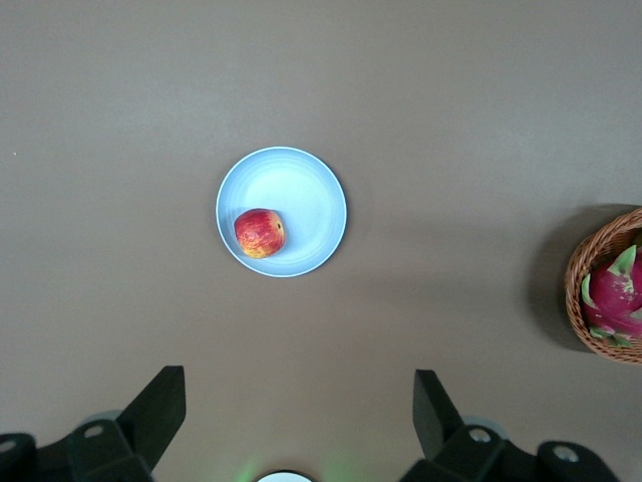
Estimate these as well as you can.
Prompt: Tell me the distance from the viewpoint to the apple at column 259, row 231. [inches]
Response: Around 21.7 in

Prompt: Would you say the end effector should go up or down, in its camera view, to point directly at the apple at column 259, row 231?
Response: Up

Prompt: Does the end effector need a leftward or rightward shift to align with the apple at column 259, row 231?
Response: Left

